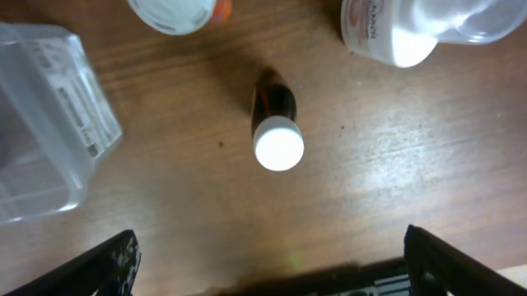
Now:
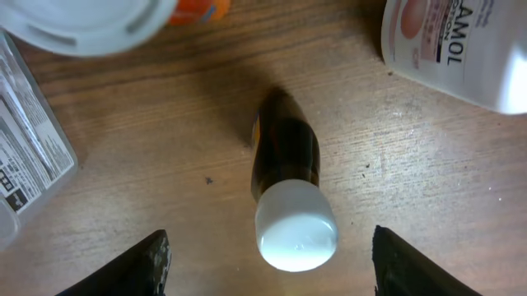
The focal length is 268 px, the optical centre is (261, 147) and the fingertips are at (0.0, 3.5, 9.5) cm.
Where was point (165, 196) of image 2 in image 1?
[187, 158]
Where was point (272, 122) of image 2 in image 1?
[263, 88]
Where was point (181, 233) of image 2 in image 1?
[199, 189]
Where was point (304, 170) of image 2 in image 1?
[283, 112]
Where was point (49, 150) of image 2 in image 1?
[107, 121]
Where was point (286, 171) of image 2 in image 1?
[272, 113]
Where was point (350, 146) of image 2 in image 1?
[327, 112]
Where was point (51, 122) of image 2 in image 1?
[106, 101]
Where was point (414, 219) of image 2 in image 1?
[385, 171]
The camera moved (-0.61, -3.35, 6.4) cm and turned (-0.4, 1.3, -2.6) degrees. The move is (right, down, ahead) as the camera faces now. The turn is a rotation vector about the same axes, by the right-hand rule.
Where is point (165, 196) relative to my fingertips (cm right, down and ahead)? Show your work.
Match in image 1: (187, 158)
Lens distortion: small
Without the rotation = (187, 158) rotated by (0.4, -1.3, 2.6) degrees = (180, 153)
Shift in y = 153 - 196 = -43 px
Pixels from centre = 153 - 147 = 6 px
Depth = (focal length * move down - pixels from centre * move ahead) / shift = (268 * (-3.35) - 6 * 6.4) / (-43) = (-897.8 - 38.4) / (-43) = -936.2 / (-43) = 21.8 cm
Right of the camera = (x - centre x) * depth / focal length = (165 - 261) * 21.8 / 268 = -7.8 cm
Down from the camera = (y - centre y) * depth / focal length = (196 - 147) * 21.8 / 268 = 4.0 cm
From the fingertips = (right, down, depth) - fingertips = (-7.8, 4.0, 21.8) - (0.0, 3.5, 9.5) = (-7.8, 0.5, 12.3) cm
Between the fingers? no
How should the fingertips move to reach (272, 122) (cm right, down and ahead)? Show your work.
Match in image 1: (263, 88)
Lens distortion: small
Without the rotation = (263, 88) rotated by (0.4, -1.3, 2.6) degrees = (260, 86)
Shift in y = 86 - 122 = -36 px
Pixels from centre = 86 - 147 = -61 px
Depth = (focal length * move down - pixels from centre * move ahead) / shift = (268 * (-3.35) - (-61) * 6.4) / (-36) = (-897.8 - (-390.4)) / (-36) = -507.4 / (-36) = 14.1 cm
Right of the camera = (x - centre x) * depth / focal length = (272 - 261) * 14.1 / 268 = 0.6 cm
Down from the camera = (y - centre y) * depth / focal length = (122 - 147) * 14.1 / 268 = -1.3 cm
From the fingertips = (right, down, depth) - fingertips = (0.6, -1.3, 14.1) - (0.0, 3.5, 9.5) = (0.6, -4.8, 4.6) cm
Between the fingers? no
